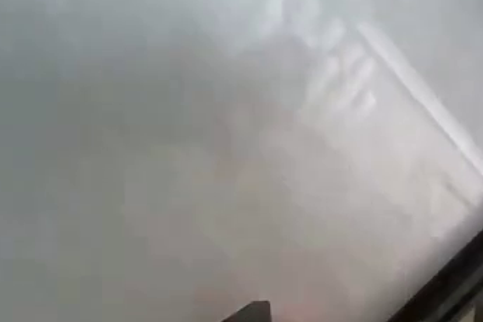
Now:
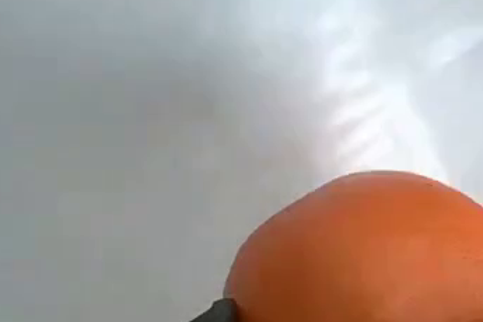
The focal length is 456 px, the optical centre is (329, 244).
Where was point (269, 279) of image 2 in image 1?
moved
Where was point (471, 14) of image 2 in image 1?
out of view
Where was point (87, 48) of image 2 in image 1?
out of view
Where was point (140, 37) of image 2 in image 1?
out of view
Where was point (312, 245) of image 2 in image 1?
moved
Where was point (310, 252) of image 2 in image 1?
moved
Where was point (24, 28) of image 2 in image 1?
out of view
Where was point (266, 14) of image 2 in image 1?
out of view
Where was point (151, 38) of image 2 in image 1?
out of view
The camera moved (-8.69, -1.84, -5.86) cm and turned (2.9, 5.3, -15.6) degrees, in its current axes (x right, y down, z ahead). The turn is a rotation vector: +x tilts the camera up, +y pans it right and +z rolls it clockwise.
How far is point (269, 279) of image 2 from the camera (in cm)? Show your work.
Match in image 1: it moved, so can't triangulate
Estimated depth ≈ 9.2 cm
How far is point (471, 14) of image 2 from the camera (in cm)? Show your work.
Match in image 1: out of view, so can't triangulate
Estimated depth ≈ 20.3 cm
